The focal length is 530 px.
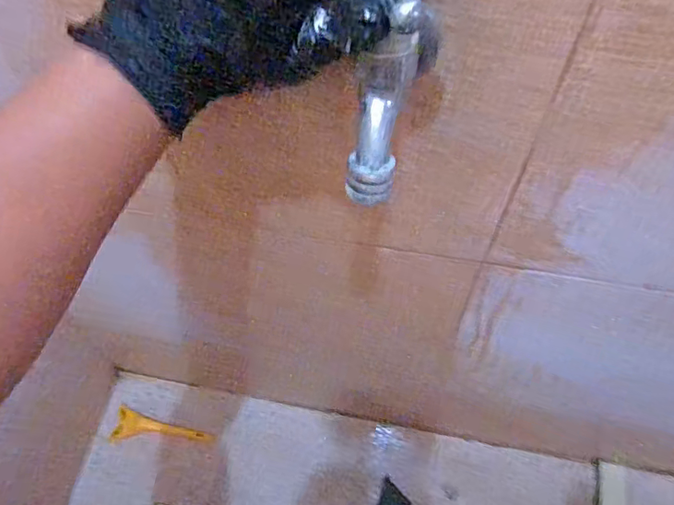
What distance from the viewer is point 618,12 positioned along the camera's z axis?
25.0 centimetres

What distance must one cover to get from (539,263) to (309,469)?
51.6cm

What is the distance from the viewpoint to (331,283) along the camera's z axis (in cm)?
81.9

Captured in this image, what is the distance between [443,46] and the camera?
0.914 feet

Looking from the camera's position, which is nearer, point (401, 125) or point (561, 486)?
point (401, 125)

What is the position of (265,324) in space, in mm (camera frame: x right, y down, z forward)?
(-112, 114, 816)

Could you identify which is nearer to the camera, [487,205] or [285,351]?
[487,205]

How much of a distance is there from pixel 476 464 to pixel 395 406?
145mm

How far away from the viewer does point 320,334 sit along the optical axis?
2.685ft

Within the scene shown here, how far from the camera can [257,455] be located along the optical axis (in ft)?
2.52

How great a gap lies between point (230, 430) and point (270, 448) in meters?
0.07

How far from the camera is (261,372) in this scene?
0.81m

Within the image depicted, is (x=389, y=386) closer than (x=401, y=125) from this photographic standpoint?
No

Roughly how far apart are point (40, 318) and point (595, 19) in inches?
10.67

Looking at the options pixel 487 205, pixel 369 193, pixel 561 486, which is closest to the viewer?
pixel 369 193

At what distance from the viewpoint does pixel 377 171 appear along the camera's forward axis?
24.7 centimetres

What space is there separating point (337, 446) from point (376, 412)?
3.10 inches

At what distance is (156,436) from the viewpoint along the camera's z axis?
0.77 m

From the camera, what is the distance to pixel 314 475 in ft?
2.50

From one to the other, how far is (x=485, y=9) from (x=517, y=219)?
148 mm

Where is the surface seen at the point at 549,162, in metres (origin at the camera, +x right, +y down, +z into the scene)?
(0.123, -0.050, 0.322)

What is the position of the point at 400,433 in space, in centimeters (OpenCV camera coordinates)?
(9.5, 27.3, 77.2)

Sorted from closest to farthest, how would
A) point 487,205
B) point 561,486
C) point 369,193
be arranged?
1. point 369,193
2. point 487,205
3. point 561,486
